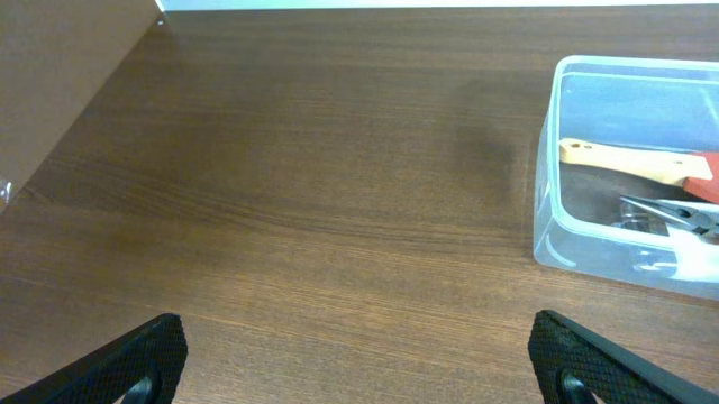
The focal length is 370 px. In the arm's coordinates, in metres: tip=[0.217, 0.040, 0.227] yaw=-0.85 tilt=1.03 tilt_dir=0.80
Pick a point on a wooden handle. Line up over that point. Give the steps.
Wooden handle: at (665, 167)
Where the gripper would land: (395, 400)
Error right in the image ≈ 0.267 m
Error up in the image ≈ 0.192 m
Image right, in the arm's axes = (cos(yaw), sin(yaw)) = (cos(-0.85), sin(-0.85)) = (0.660, -0.751)
Image up, in the arm's axes = (-sin(yaw), cos(yaw)) = (0.751, 0.660)
Move = error right × image right + error up × image up = 0.267 × (0.660, -0.751) + 0.192 × (0.751, 0.660) = (0.320, -0.074) m
Target = tip + move = (0.217, 0.040) + (0.320, -0.074) = (0.537, -0.034) m
Length of the move = √(0.320² + (-0.074)²) = 0.328 m
Lined up before moving (within 0.02 m)? 0.328 ≥ 0.02, so no
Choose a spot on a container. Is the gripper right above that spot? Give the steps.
Container: at (627, 102)
Where the gripper would land: (395, 400)
Error right in the image ≈ 0.245 m
Error up in the image ≈ 0.257 m
Image right, in the arm's axes = (cos(yaw), sin(yaw)) = (cos(-0.85), sin(-0.85)) = (0.660, -0.751)
Image up, in the arm's axes = (-sin(yaw), cos(yaw)) = (0.751, 0.660)
Move = error right × image right + error up × image up = 0.245 × (0.660, -0.751) + 0.257 × (0.751, 0.660) = (0.355, -0.014) m
Target = tip + move = (0.217, 0.040) + (0.355, -0.014) = (0.572, 0.026) m
Length of the move = √(0.355² + (-0.014)²) = 0.355 m
Lined up (within 0.02 m)? 0.355 ≥ 0.02, so no
